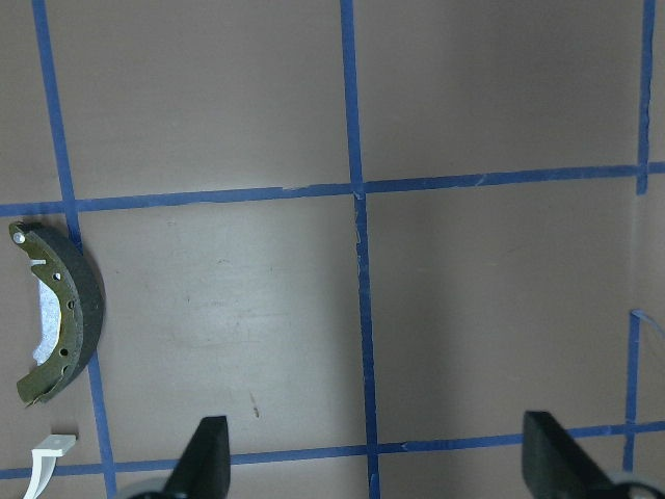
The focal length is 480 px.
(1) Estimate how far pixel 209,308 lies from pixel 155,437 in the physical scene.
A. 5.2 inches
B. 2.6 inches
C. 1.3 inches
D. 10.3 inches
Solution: A
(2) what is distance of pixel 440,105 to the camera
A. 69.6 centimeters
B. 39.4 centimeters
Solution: B
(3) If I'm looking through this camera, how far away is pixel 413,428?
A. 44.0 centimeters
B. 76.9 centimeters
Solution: A
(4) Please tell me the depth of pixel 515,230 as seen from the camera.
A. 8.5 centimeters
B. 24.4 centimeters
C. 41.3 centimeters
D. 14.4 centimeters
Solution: C
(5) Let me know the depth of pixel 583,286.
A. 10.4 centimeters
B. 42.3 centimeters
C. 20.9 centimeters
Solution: B
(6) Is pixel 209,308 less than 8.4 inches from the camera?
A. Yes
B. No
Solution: B
